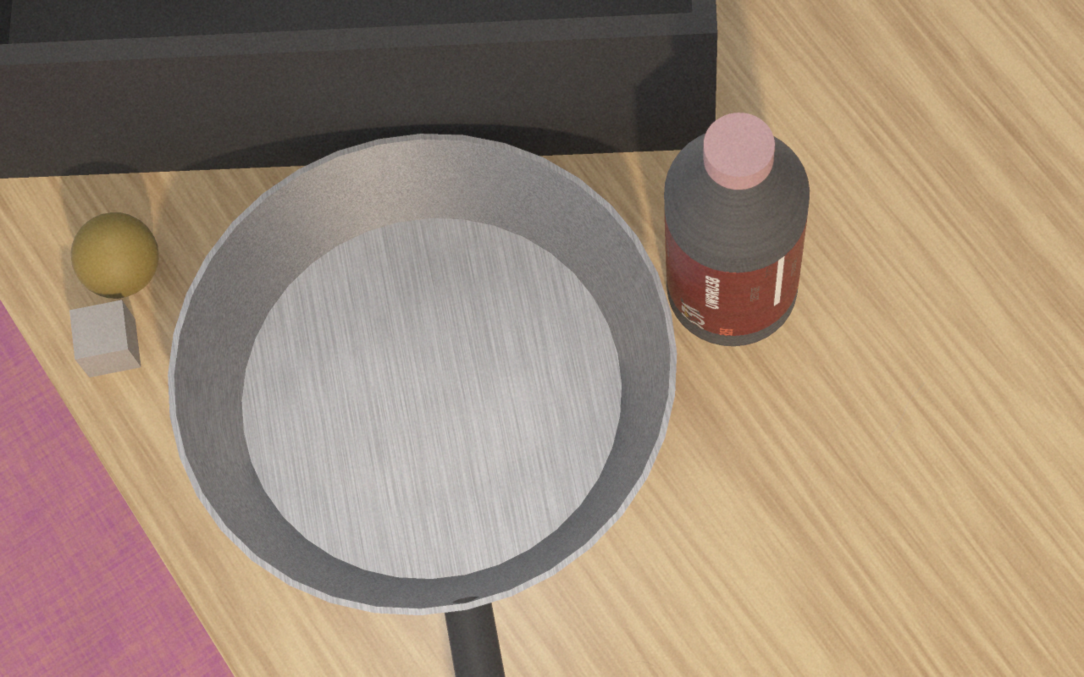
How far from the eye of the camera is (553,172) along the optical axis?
1.008 m

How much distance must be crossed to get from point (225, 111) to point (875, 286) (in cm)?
32.8

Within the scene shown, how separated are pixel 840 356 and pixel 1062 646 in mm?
172

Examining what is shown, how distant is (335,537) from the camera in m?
0.992

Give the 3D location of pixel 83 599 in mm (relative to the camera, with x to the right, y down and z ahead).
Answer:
(-401, 228, 1819)

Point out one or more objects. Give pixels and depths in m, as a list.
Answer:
- cube (105, 338): 1.012 m
- pan (423, 379): 1.017 m

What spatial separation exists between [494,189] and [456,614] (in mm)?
220

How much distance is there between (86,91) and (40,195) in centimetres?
10.3

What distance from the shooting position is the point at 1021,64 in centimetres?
106.0

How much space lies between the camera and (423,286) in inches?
40.72

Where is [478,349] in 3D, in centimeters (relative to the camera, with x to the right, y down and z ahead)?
(-3.1, 0.5, 102.1)

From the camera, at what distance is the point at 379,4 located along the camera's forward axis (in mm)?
1094

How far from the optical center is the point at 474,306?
3.375 ft

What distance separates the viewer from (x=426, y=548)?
38.85 inches

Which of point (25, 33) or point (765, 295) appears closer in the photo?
point (765, 295)

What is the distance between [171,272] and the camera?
3.447 feet

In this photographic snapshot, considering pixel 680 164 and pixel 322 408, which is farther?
pixel 322 408
